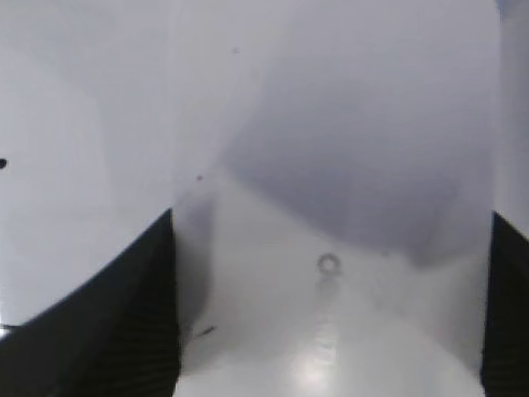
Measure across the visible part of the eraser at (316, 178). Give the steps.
Real size ≈ 5.8 cm
Edge pixels: (178, 177), (493, 181)
Size in the image = √((493 − 178)² + (181 − 177)²) = 315 px
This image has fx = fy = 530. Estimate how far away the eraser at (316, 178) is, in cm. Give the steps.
Depth = focal length × real size / size in the image = 530 × 5.8 / 315 = 9.8 cm
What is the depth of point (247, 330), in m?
0.101
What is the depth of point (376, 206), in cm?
9.7
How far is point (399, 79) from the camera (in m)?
0.094
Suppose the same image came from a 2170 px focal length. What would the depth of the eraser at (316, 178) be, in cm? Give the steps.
Depth = focal length × real size / size in the image = 2170 × 5.8 / 315 = 40.0 cm
